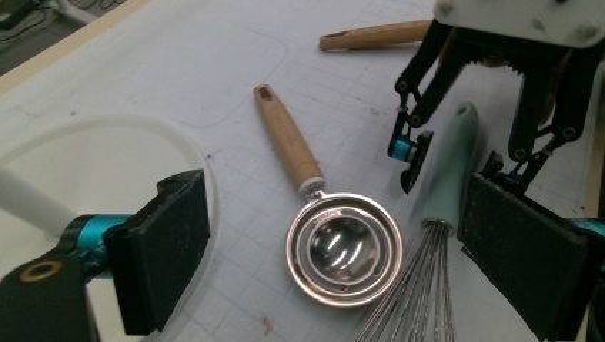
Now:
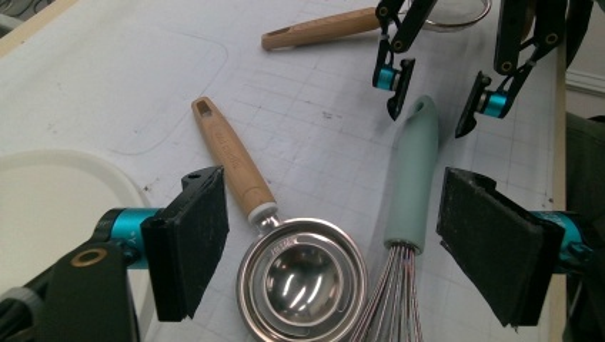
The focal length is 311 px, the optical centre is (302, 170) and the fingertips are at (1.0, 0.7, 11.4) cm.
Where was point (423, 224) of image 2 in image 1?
[458, 209]
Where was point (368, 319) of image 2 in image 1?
[399, 287]
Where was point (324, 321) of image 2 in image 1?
[360, 282]
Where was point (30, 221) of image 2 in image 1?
[113, 172]
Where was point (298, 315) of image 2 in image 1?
[339, 273]
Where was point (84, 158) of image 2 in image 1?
[160, 125]
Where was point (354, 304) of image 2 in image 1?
[388, 271]
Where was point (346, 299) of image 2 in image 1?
[381, 266]
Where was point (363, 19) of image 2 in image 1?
[414, 30]
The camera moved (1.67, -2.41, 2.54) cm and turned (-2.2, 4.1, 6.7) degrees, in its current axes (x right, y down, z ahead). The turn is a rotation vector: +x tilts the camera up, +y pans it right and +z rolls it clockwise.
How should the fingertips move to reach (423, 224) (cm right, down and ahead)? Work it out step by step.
In image 1: (458, 209)
Lens distortion: small
With the camera's turn undone = (458, 209) rotated by (2.2, -4.1, -6.7) degrees = (433, 179)
Disparity in y = 179 - 224 = -45 px
Pixels from centre = 179 - 170 = 9 px
Depth = (focal length * move down - pixels from centre * move ahead) / disparity = (311 * (-2.41) - 9 * 2.54) / (-45) = (-749.51 - 22.86) / (-45) = -772.37 / (-45) = 17.2 cm
Right of the camera = (x - centre x) * depth / focal length = (423 - 302) * 17.2 / 311 = 6.7 cm
Down from the camera = (y - centre y) * depth / focal length = (224 - 170) * 17.2 / 311 = 3.0 cm
From the fingertips = (right, down, depth) - fingertips = (6.7, 3.0, 17.2) - (1.0, 0.7, 11.4) = (5.7, 2.3, 5.8) cm
If I closed now, would that point be between the fingertips? no
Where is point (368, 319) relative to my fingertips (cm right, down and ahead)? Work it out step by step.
In image 1: (399, 287)
Lens distortion: small
With the camera's turn undone = (399, 287) rotated by (2.2, -4.1, -6.7) degrees = (386, 261)
Disparity in y = 261 - 319 = -58 px
Pixels from centre = 261 - 170 = 91 px
Depth = (focal length * move down - pixels from centre * move ahead) / disparity = (311 * (-2.41) - 91 * 2.54) / (-58) = (-749.51 - 231.14) / (-58) = -980.65 / (-58) = 16.9 cm
Right of the camera = (x - centre x) * depth / focal length = (368 - 302) * 16.9 / 311 = 3.6 cm
Down from the camera = (y - centre y) * depth / focal length = (319 - 170) * 16.9 / 311 = 8.1 cm
From the fingertips = (right, down, depth) - fingertips = (3.6, 8.1, 16.9) - (1.0, 0.7, 11.4) = (2.6, 7.4, 5.5) cm
If I closed now, would that point be between the fingertips? no
